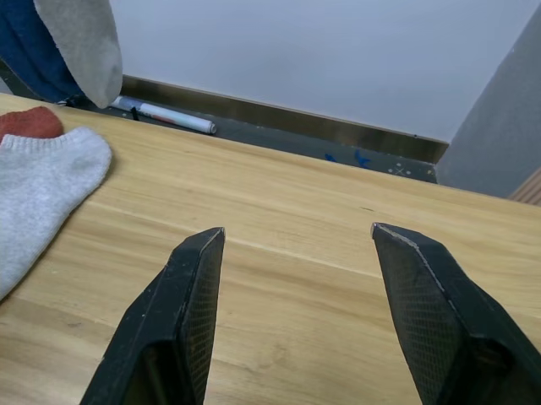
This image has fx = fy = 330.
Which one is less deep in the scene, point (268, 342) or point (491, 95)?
That's point (268, 342).
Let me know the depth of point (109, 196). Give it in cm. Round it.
Roughly 27 cm from the viewpoint.
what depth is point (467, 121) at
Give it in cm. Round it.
Its depth is about 104 cm.
